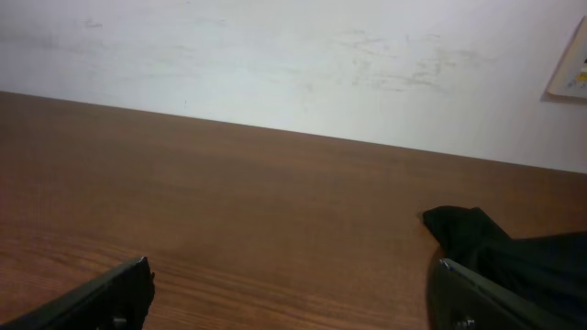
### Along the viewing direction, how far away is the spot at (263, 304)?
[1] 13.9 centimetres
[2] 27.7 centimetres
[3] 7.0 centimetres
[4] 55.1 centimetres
2

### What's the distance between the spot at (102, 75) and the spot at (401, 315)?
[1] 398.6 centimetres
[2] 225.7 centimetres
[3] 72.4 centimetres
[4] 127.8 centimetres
3

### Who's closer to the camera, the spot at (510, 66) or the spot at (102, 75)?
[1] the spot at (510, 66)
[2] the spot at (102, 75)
1

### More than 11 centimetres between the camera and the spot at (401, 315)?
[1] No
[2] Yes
2

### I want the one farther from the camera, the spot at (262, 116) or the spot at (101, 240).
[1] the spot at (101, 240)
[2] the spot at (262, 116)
2

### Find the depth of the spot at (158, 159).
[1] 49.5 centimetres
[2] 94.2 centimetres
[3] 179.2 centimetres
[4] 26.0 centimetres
1

